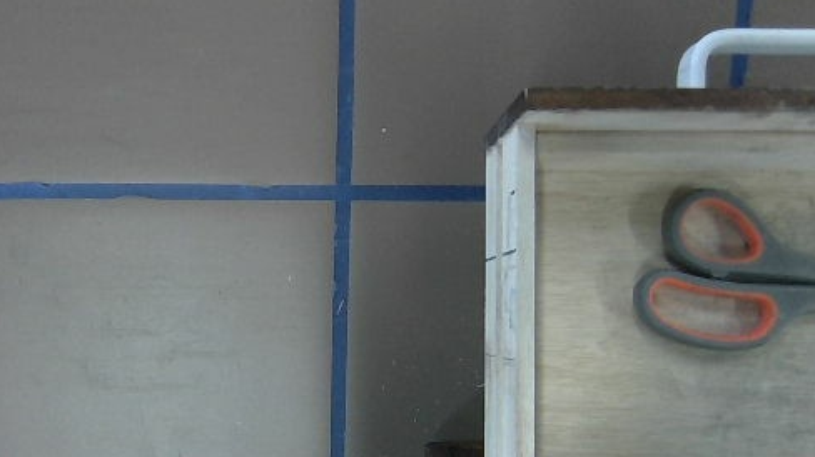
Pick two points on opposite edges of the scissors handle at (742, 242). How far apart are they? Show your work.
Physical size ~ 3.6 cm
Opposite edges: (736, 281), (748, 208)
Apparent size = sqrt((748 - 736)**2 + (281 - 208)**2) = 74 px
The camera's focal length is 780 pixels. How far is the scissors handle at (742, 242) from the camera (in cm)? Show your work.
Distance = focal length * physical size / apparent size = 780 * 3.6 / 74 = 37.9 cm
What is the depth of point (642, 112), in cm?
32.6
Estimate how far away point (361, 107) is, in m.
0.486
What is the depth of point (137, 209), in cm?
49.9
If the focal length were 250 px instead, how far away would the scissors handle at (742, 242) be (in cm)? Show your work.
Distance = focal length * physical size / apparent size = 250 * 3.6 / 74 = 12.2 cm
